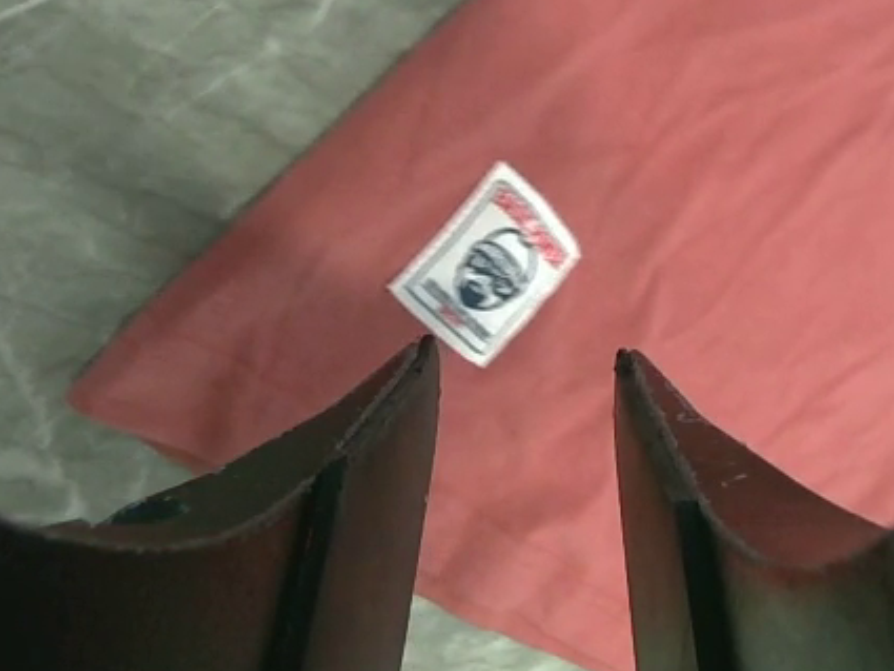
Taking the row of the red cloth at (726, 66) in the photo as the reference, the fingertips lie below it.
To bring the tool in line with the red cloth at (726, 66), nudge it right.
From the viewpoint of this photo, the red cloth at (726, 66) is 9 in away.
